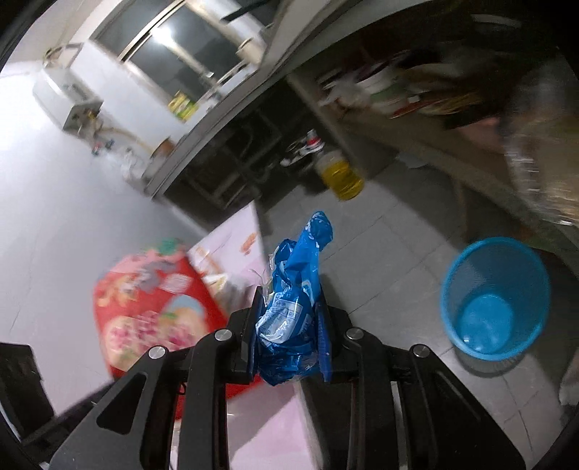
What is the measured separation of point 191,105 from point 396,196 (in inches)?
60.96

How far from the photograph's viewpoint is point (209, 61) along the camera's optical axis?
1.260 m

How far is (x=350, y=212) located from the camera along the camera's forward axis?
40.76 inches

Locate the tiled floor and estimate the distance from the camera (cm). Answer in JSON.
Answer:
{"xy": [390, 253], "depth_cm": 74.2}

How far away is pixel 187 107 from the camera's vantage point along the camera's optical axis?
136.7 centimetres

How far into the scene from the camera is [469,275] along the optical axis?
14.88 inches

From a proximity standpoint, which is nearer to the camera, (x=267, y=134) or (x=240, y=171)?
(x=267, y=134)

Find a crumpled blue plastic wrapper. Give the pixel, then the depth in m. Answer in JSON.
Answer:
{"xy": [293, 300], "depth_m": 0.101}

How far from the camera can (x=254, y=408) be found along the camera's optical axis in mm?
176

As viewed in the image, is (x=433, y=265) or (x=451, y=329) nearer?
(x=451, y=329)

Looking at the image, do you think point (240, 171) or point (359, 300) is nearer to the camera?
point (359, 300)

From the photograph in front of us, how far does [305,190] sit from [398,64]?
3.419 ft

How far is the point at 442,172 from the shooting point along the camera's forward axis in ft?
2.508

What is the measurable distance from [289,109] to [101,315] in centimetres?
145.7

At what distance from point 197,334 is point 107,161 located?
4.260 feet

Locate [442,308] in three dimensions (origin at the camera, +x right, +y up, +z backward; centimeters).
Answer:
(29.6, -13.3, -33.6)

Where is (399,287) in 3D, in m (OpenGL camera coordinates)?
(0.360, -0.155, -0.640)

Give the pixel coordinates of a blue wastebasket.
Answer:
(495, 300)

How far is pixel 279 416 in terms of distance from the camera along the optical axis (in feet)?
0.510

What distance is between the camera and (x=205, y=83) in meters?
1.337
